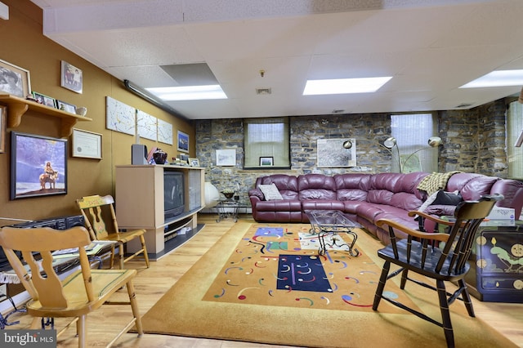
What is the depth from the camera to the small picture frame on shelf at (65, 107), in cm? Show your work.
Edge pixels: (56, 103), (76, 110)
Physical size across the line of sight ~ 20.0 cm
Apparent size = sqrt((76 - 56)**2 + (110 - 103)**2) = 21 px
Focal length ~ 200 px
Distance = focal length * physical size / apparent size = 200 * 20.0 / 21 = 190.5 cm
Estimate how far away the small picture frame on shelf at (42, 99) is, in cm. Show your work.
Edge pixels: (32, 95), (56, 104)
Physical size across the line of sight ~ 22.6 cm
Apparent size = sqrt((56 - 32)**2 + (104 - 95)**2) = 26 px
Distance = focal length * physical size / apparent size = 200 * 22.6 / 26 = 173.8 cm
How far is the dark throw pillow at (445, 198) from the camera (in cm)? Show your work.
Edge pixels: (435, 198), (463, 199)
Physical size across the line of sight ~ 32.3 cm
Apparent size = sqrt((463 - 435)**2 + (199 - 198)**2) = 28 px
Distance = focal length * physical size / apparent size = 200 * 32.3 / 28 = 230.7 cm
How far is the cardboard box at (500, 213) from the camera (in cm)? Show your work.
Edge pixels: (485, 218), (515, 218)
Physical size across the line of sight ~ 24.1 cm
Apparent size = 515 - 485 = 30 px
Distance = focal length * physical size / apparent size = 200 * 24.1 / 30 = 160.7 cm
